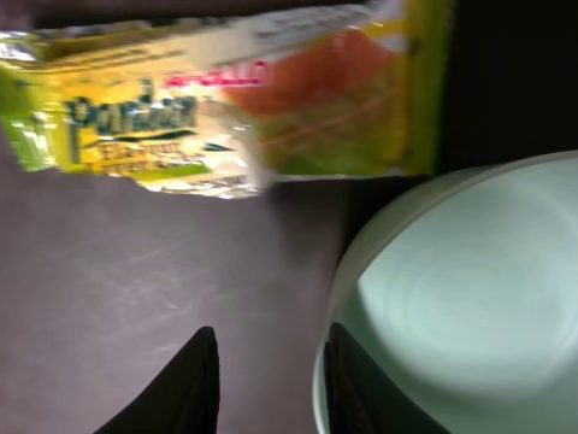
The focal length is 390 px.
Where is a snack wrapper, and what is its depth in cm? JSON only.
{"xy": [201, 106], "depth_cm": 12.0}
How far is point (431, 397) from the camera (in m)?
0.144
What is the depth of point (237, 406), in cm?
16.1
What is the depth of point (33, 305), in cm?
14.9
